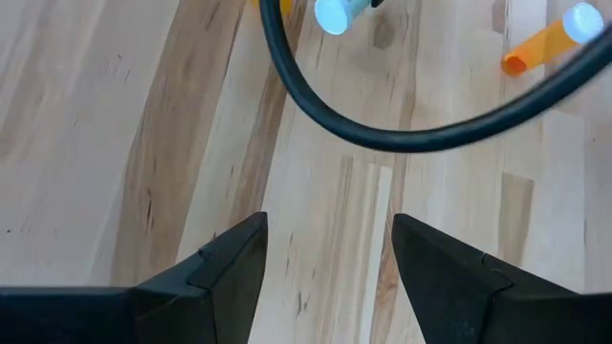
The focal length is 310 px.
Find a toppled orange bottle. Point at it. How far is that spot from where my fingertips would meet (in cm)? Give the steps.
Where the fingertips would meet: pixel (336, 228), depth ≈ 11.0 cm
Toppled orange bottle: pixel (579, 27), depth ≈ 21.2 cm
Ahead = object depth - fingertip depth = 21.2 - 11.0 = 10.2 cm
Right of the fingertips ≈ 17.7 cm
Down from the fingertips ≈ -12.1 cm
Distance = sqrt(ahead^2 + right^2 + down^2) = sqrt(10.2^2 + 17.7^2 + (-12.1)^2) = 23.7 cm
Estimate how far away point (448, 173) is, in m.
0.247
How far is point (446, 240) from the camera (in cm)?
8.4
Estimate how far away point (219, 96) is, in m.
0.219
